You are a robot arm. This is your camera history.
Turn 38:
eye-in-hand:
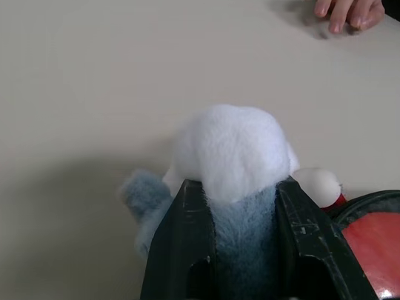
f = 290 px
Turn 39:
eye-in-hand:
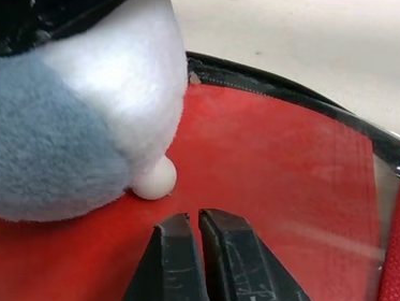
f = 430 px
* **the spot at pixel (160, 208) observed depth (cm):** 11.8
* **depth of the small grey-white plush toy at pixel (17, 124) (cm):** 7.4
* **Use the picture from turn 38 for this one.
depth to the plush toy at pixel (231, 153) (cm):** 7.5
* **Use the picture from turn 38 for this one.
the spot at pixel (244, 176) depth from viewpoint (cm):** 7.2
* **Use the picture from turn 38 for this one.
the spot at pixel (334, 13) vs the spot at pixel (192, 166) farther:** spot at pixel (334, 13)
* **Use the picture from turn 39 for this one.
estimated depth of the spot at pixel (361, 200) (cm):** 13.1
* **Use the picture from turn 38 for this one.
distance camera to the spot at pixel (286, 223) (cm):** 6.4
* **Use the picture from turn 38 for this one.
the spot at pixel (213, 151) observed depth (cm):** 7.7
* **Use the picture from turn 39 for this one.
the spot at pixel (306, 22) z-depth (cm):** 24.0
